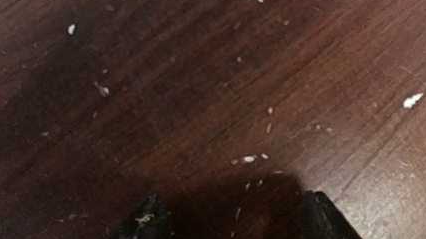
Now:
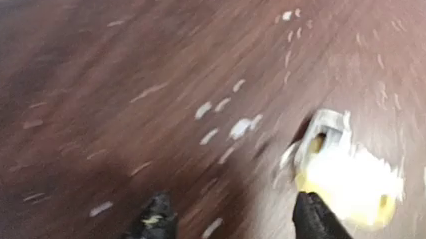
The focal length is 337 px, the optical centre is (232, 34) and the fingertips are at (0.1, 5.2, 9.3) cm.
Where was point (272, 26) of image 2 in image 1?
[227, 170]
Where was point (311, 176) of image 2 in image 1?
out of view
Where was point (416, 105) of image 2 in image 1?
out of view
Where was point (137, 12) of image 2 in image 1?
[70, 126]
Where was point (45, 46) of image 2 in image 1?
out of view
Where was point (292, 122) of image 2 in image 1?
out of view
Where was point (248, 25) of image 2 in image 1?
[197, 165]
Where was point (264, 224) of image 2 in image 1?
out of view
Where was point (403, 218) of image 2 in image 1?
out of view
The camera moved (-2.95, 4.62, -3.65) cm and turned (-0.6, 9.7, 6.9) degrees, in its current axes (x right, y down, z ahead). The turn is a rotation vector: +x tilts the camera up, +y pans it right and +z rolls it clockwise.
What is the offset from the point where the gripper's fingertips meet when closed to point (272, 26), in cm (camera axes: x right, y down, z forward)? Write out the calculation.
In image 1: (227, 170)
Lens distortion: small
Without the rotation = (227, 170) rotated by (0.6, -9.7, -6.9) degrees = (186, 171)
Disparity in y = 171 − 26 = 145 px
Pixels from centre = 171 − 34 = 137 px
Depth = (focal length × move down − pixels from centre × move ahead) ÷ disparity = (337 × 4.62 − 137 × (-3.65)) ÷ 145 = (1556.94 − (-500.05)) ÷ 145 = 2056.99 ÷ 145 = 14.2 cm
Right of the camera = (x − centre x) × depth ÷ focal length = (272 − 232) × 14.2 ÷ 337 = 1.7 cm
Down from the camera = (y − centre y) × depth ÷ focal length = (26 − 34) × 14.2 ÷ 337 = -0.3 cm
From the fingertips = (right, down, depth) − fingertips = (1.7, -0.3, 14.2) − (0.1, 5.2, 9.3) = (1.6, -5.5, 4.9) cm
Between the fingers? no
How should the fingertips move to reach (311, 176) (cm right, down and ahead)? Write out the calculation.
In image 1: out of view, so can't triangulate
Depth ≈ 12.1 cm
Right of the camera ≈ 3.1 cm
Down from the camera ≈ 5.5 cm
From the fingertips = (right, down, depth) − fingertips = (3.1, 5.5, 12.1) − (0.1, 5.2, 9.3) = (3.0, 0.3, 2.8) cm
Between the fingers? no
